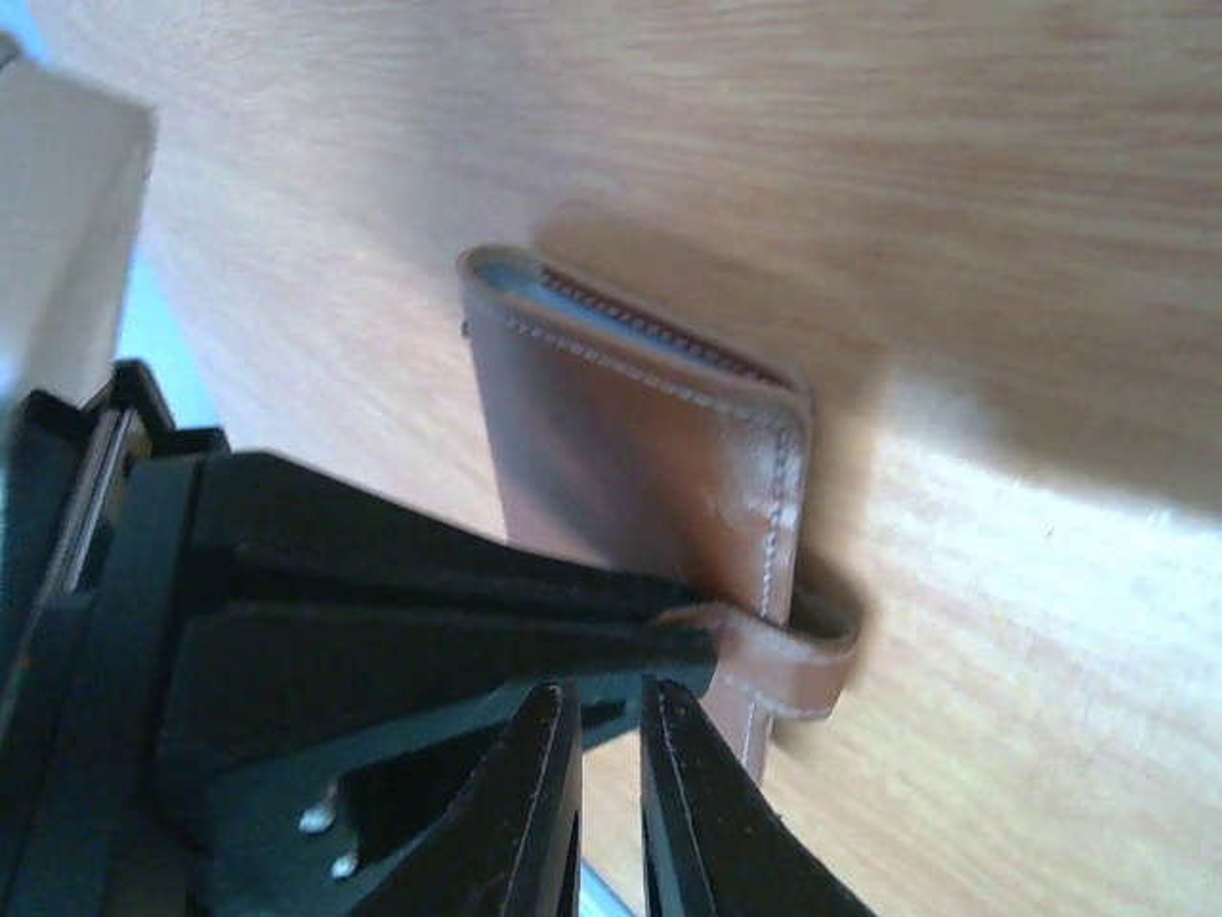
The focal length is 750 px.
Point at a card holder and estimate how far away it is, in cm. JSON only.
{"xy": [652, 444], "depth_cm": 11.9}
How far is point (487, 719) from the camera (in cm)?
10.0
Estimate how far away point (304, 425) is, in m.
0.354
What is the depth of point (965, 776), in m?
0.121
